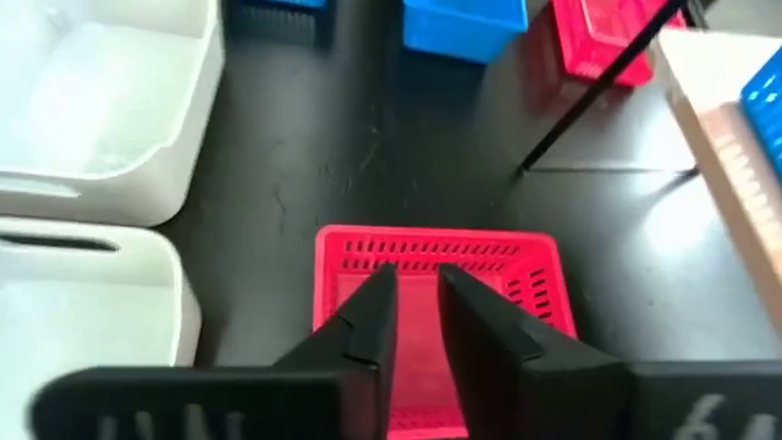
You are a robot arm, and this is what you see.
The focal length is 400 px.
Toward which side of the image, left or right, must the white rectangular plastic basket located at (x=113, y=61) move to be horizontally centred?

right

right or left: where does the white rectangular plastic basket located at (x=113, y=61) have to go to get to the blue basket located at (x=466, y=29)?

right

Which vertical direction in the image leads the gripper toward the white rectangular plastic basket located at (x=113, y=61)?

up

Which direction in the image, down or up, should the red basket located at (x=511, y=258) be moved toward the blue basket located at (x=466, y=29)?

up

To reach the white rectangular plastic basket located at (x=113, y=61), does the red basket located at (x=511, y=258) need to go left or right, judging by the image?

left

